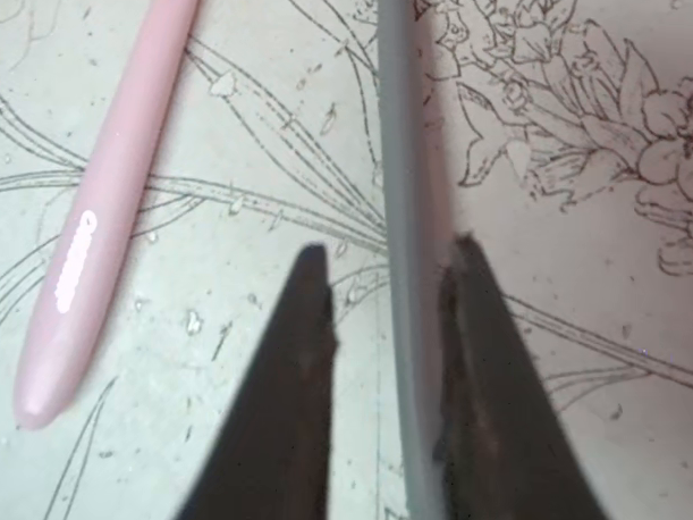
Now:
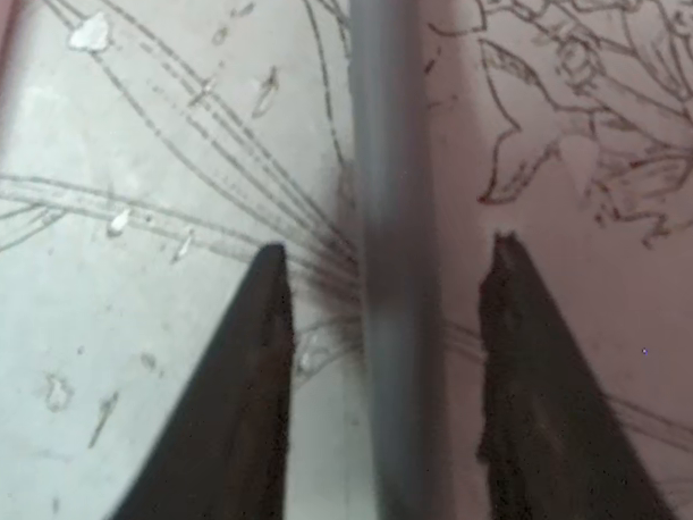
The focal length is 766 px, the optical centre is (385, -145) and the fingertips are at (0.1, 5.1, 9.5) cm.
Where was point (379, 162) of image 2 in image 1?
[396, 156]
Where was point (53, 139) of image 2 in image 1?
[198, 152]
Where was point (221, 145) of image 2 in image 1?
[301, 153]
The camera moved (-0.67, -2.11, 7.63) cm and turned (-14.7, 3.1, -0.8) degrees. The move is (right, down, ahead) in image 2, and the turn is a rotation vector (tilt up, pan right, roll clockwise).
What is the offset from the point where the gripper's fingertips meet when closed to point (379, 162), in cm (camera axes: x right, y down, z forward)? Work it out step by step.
Match in image 1: (396, 156)
Lens distortion: small
With the camera's turn undone = (396, 156) rotated by (14.7, -3.1, 0.8) degrees = (352, -54)
Disparity in y = -54 − 162 = -216 px
Pixels from centre = -54 − (-145) = 91 px
Depth = (focal length × move down − pixels from centre × move ahead) / disparity = (766 × (-2.11) − 91 × 7.63) / (-216) = (-1616.26 − 694.33) / (-216) = -2310.59 / (-216) = 10.7 cm
Right of the camera ≈ -0.1 cm
Down from the camera ≈ 4.0 cm
From the fingertips = (right, down, depth) − fingertips = (-0.1, 4.0, 10.7) − (0.1, 5.1, 9.5) = (-0.2, -1.1, 1.2) cm
Between the fingers? no
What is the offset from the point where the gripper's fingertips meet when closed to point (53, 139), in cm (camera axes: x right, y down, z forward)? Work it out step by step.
Match in image 1: (198, 152)
Lens distortion: small
With the camera's turn undone = (198, 152) rotated by (14.7, -3.1, 0.8) degrees = (164, -58)
Disparity in y = -58 − 139 = -197 px
Pixels from centre = -58 − (-145) = 87 px
Depth = (focal length × move down − pixels from centre × move ahead) / disparity = (766 × (-2.11) − 87 × 7.63) / (-197) = (-1616.26 − 663.81) / (-197) = -2280.07 / (-197) = 11.6 cm
Right of the camera ≈ -5.0 cm
Down from the camera ≈ 4.0 cm
From the fingertips = (right, down, depth) − fingertips = (-5.0, 4.0, 11.6) − (0.1, 5.1, 9.5) = (-5.1, -1.1, 2.1) cm
Between the fingers? no
